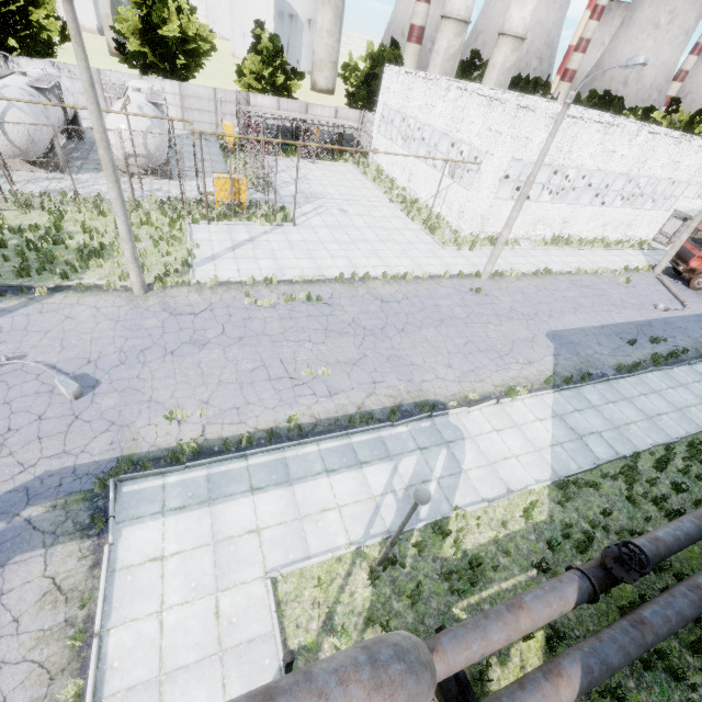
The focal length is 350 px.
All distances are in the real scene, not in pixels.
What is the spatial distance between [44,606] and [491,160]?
2687 cm

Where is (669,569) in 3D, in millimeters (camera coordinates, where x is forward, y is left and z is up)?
(8922, -8099, -5562)

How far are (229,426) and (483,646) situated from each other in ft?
25.4

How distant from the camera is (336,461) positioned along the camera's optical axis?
9.95 meters

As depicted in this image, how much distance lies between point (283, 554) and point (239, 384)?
211 inches

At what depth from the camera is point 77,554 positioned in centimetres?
730

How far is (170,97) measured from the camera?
31.2 metres

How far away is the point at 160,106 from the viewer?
23688 millimetres

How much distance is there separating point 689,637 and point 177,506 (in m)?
12.3

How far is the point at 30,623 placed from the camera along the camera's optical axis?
6.41m

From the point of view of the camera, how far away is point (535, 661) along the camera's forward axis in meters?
7.29

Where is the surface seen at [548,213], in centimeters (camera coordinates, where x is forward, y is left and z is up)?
(2620, -1478, 1028)

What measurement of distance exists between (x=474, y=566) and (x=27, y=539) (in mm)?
9766

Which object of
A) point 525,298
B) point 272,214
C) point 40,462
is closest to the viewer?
point 40,462

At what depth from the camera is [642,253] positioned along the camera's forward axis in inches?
1156

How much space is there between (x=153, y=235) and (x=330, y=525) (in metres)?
16.5

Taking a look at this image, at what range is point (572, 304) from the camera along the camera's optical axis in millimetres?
20000

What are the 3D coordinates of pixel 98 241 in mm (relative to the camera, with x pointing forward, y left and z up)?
(16047, 11559, 4990)

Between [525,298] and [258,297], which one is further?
[525,298]

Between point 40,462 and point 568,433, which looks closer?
point 40,462

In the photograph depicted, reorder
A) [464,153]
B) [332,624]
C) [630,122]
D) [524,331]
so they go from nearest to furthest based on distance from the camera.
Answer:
[332,624] < [524,331] < [464,153] < [630,122]

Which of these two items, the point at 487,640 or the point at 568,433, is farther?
the point at 568,433

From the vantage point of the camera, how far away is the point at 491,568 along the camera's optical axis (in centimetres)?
852
